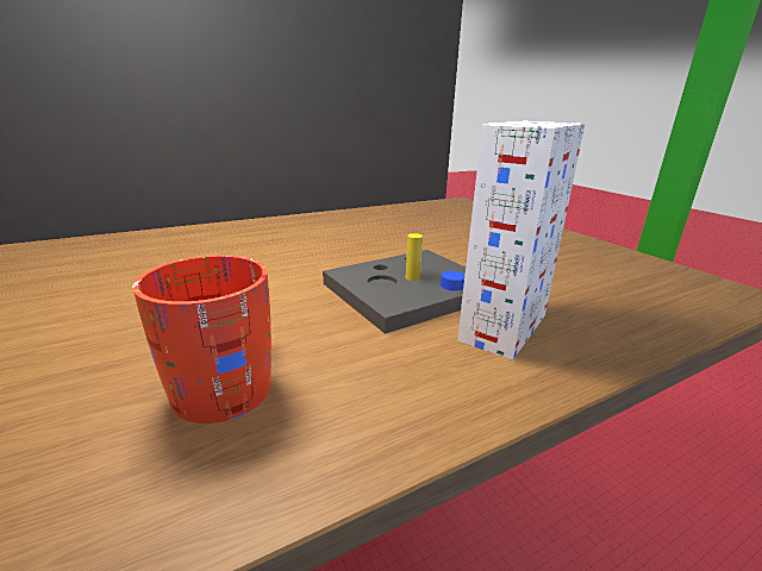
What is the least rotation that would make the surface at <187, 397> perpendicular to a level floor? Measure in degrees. approximately 6°
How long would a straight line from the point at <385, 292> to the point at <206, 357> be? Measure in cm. approximately 24 cm
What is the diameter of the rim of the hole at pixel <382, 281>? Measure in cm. approximately 4 cm
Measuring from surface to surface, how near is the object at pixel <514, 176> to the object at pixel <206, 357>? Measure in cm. approximately 18 cm
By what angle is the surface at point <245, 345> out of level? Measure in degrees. approximately 87°
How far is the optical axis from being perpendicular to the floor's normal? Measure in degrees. approximately 24°
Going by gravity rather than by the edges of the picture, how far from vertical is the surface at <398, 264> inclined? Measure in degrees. approximately 90°
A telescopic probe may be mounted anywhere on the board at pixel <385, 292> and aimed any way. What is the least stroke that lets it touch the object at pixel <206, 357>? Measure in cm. approximately 11 cm
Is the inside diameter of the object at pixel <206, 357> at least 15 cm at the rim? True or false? false
